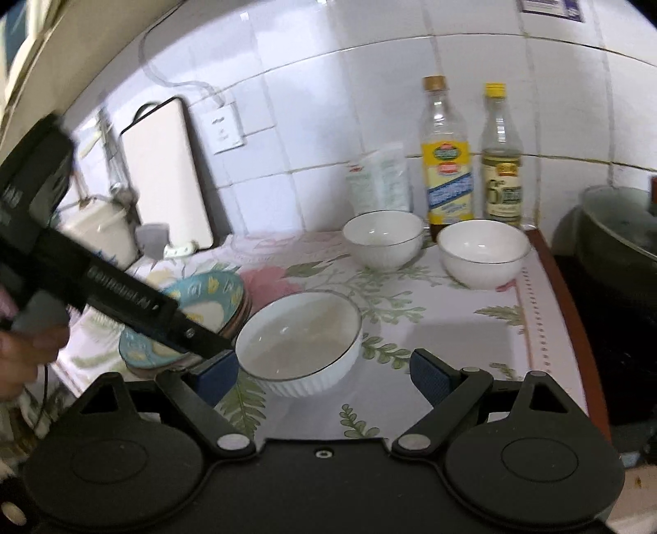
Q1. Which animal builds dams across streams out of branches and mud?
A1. The beaver

Q2. Now determine: pixel (308, 193) or the vinegar bottle located at (501, 160), which is farther from the camera?
A2. Pixel (308, 193).

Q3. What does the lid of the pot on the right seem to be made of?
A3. Glass, with a metal rim

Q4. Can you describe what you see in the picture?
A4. My black gripper is over a counter with a floral cover that holds three white bowls, a stack of patterned plates and two bottles, with a white tiled wall behind and a hand holding a black device at the left.

Q5. Please tell me the depth of the oil bottle located at (447, 157) as seen from the camera.
A5. Approximately 0.383 m.

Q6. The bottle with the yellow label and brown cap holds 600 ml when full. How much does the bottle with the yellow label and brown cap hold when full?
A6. It holds 600 ml when full.

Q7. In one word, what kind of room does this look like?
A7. Kitchen

